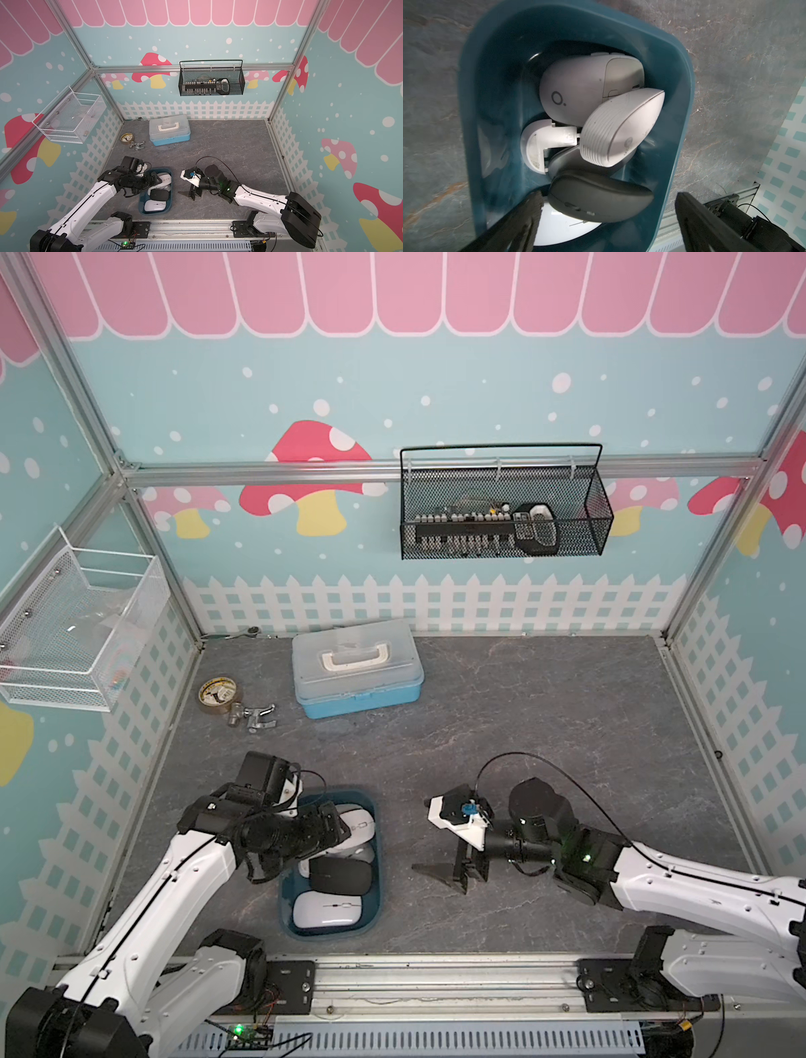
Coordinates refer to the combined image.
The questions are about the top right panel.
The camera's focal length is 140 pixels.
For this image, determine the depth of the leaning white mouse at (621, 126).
The depth is 10.2 centimetres.
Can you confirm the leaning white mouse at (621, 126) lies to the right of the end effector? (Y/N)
Y
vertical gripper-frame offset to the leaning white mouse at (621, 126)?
That's 3.9 centimetres up, gripper frame.
